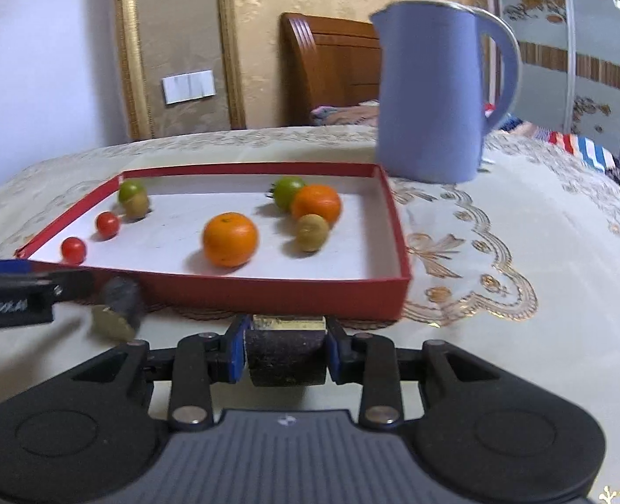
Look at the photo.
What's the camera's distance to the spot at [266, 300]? around 19.0 centimeters
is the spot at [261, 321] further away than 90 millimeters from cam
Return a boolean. true
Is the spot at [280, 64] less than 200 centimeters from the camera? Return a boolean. true
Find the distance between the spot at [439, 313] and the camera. around 19.7 centimeters
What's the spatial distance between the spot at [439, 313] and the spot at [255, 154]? around 38.5 centimeters
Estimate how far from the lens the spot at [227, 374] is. around 9.0 centimeters
